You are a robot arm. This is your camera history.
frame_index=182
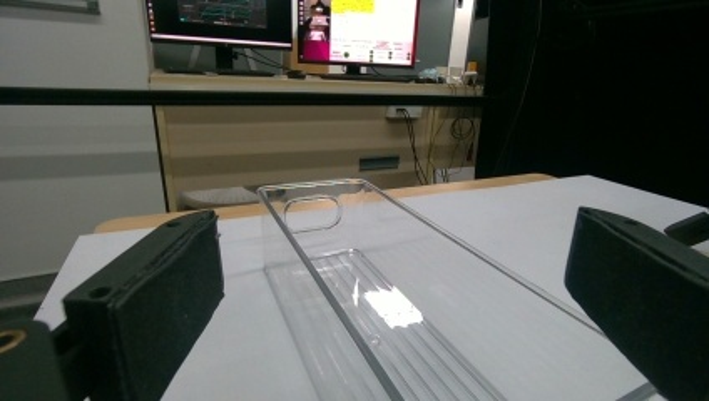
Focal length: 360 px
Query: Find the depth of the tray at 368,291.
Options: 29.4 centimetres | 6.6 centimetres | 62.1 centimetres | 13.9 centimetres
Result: 29.4 centimetres
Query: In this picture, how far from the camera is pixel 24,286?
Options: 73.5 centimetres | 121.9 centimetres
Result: 121.9 centimetres
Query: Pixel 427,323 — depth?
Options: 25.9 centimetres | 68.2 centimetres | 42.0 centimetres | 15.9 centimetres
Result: 25.9 centimetres
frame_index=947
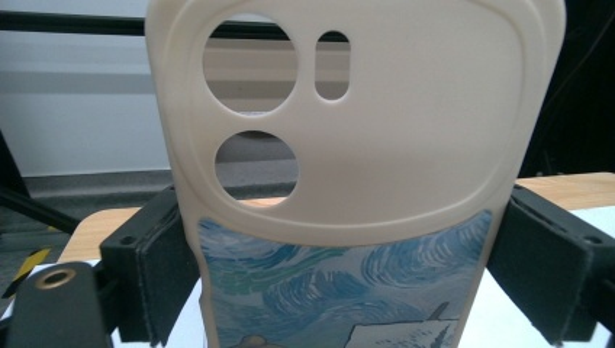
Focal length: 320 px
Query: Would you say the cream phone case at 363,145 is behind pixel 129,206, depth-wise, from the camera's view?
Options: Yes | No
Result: No
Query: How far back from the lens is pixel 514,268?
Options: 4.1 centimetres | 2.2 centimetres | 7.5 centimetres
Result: 7.5 centimetres
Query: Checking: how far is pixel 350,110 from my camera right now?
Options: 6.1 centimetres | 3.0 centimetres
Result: 6.1 centimetres
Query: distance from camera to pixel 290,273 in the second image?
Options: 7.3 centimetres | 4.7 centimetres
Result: 7.3 centimetres
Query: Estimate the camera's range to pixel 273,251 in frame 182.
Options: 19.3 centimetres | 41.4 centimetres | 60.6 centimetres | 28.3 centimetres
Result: 28.3 centimetres
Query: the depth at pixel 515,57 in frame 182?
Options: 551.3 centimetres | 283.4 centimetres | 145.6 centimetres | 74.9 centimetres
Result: 145.6 centimetres
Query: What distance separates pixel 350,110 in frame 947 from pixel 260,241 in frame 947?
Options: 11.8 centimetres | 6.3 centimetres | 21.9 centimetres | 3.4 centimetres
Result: 3.4 centimetres
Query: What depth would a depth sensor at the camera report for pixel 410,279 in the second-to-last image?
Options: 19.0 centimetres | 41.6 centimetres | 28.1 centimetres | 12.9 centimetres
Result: 28.1 centimetres
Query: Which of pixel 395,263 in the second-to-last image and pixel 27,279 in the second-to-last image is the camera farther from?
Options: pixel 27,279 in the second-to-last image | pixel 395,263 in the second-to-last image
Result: pixel 27,279 in the second-to-last image
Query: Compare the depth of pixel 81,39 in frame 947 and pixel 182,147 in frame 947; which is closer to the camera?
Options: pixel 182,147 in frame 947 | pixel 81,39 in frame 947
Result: pixel 182,147 in frame 947
